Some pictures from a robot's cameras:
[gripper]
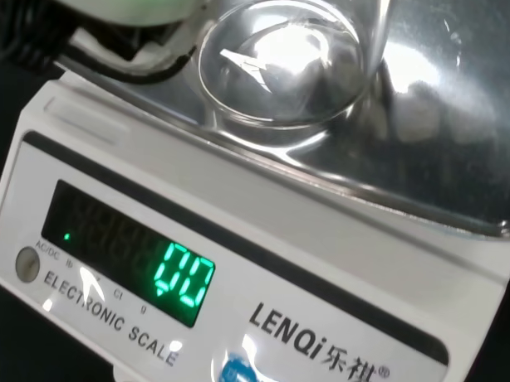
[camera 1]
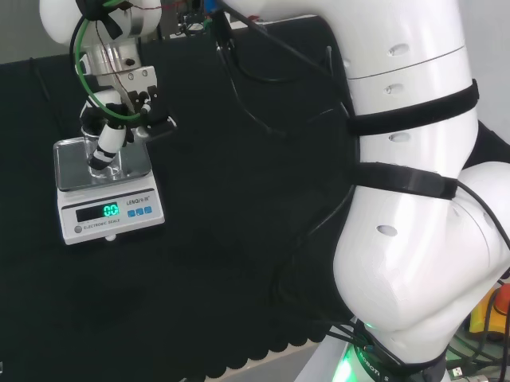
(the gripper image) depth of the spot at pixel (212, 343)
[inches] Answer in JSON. {"estimate_in": 6}
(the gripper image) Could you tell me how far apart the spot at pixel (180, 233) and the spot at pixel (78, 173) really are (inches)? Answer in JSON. {"estimate_in": 2}
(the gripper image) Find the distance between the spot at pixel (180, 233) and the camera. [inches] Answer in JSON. {"estimate_in": 7}
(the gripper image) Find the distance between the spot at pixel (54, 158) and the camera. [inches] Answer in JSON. {"estimate_in": 8}
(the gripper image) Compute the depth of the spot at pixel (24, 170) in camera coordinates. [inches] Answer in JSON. {"estimate_in": 8}
